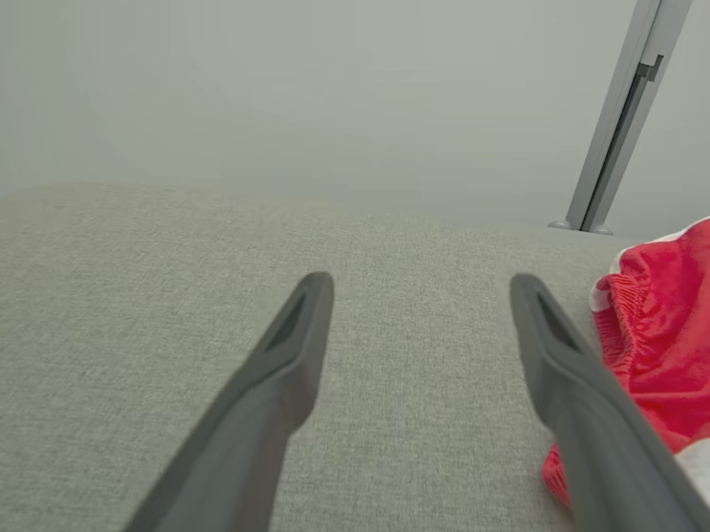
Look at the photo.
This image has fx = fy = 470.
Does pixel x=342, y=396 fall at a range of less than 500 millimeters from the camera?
Yep.
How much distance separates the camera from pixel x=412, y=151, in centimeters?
70.1 centimeters.
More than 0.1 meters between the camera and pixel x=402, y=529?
Yep.
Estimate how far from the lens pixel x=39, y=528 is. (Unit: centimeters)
18.9 centimeters.
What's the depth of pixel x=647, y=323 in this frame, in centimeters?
23.1 centimeters.
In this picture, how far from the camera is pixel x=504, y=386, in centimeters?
24.1 centimeters.
